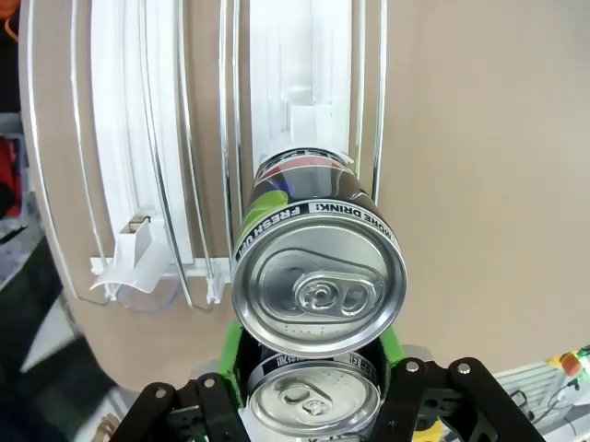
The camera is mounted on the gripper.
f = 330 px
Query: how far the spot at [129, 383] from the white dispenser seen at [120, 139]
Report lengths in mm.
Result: About 282 mm apart.
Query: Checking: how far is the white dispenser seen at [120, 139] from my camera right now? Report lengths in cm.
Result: I'd say 21.4 cm.
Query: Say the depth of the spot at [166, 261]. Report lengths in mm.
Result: 237 mm.
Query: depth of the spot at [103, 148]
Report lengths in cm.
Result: That's 21.6 cm.
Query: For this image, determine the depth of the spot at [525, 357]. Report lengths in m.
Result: Roughly 0.339 m.
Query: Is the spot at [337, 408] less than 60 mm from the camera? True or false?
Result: False.
